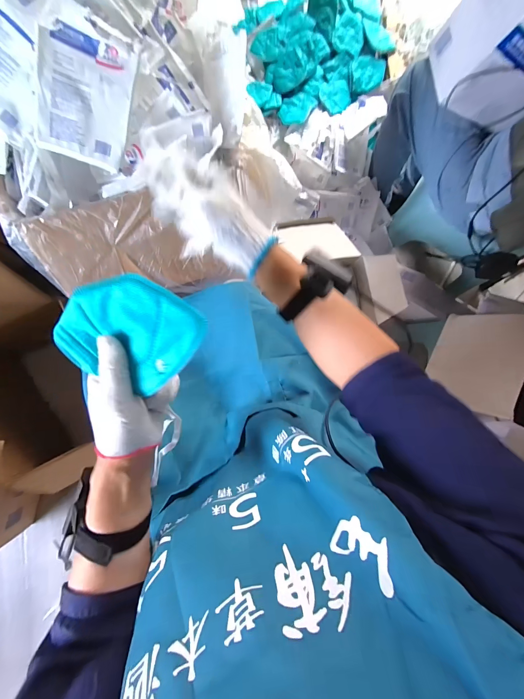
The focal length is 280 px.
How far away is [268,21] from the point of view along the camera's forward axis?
1009 millimetres

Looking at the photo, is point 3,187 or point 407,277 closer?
point 3,187

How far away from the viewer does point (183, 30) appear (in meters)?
0.506

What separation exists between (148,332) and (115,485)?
0.157 meters

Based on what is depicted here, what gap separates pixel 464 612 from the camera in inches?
5.75

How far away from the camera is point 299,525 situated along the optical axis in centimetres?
24.9

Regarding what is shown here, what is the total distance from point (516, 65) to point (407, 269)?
644 mm

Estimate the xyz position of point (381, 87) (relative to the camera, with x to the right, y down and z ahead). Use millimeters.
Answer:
(426, -934, 1010)

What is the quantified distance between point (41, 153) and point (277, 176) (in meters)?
0.425

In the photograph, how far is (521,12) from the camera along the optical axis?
0.542 metres

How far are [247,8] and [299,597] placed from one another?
1676 mm

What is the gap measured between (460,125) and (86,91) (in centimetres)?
85.6

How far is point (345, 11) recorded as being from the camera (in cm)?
96.6

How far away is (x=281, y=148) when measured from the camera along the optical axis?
103.1cm

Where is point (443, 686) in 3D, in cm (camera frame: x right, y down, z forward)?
(8.5, 15.7, 13.2)

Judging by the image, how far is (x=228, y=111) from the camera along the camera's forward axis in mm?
523

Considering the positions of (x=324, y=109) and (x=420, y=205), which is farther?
(x=324, y=109)

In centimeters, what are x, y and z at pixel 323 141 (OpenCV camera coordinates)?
(20.6, -69.3, 94.6)

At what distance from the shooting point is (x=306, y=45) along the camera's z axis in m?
0.974

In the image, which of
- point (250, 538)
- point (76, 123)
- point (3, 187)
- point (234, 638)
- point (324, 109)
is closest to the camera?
point (234, 638)

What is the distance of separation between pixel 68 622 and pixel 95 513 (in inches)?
3.94

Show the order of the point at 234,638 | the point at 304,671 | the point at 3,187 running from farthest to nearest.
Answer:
the point at 3,187, the point at 234,638, the point at 304,671

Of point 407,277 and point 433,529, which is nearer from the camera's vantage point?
point 433,529
